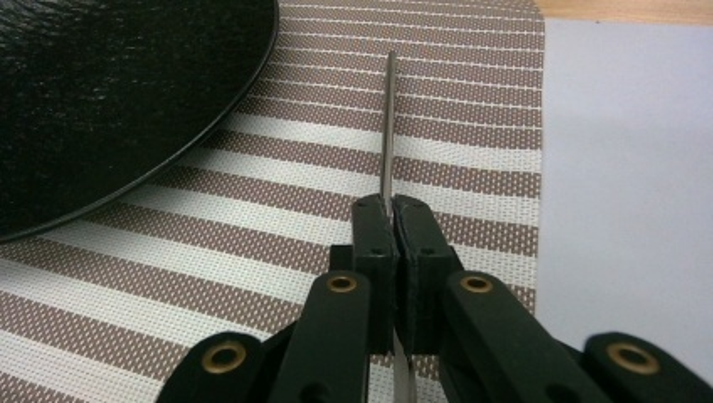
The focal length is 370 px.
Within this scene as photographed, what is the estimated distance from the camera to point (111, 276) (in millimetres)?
135

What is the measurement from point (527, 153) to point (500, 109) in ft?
0.085

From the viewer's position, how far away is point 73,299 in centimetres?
13.1

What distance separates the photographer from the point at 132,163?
0.458ft

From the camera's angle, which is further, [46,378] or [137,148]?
[137,148]

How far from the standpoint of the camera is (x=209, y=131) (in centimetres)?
13.7

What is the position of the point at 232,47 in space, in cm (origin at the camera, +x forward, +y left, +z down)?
(17.5, 5.9, -7.4)

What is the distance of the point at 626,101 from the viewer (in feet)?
0.507

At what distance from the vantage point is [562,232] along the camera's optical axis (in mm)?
127

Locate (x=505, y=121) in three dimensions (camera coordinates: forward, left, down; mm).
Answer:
(156, -64, -34)

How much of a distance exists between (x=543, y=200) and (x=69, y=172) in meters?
0.188

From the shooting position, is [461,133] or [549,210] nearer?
[549,210]

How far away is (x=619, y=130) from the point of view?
147 mm

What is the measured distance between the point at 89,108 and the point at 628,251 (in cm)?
23.5

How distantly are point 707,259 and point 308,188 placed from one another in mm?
137

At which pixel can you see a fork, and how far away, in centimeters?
(389, 126), 15.6 centimeters

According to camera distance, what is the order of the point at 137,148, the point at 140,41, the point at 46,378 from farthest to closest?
1. the point at 140,41
2. the point at 137,148
3. the point at 46,378

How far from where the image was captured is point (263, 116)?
6.76 inches
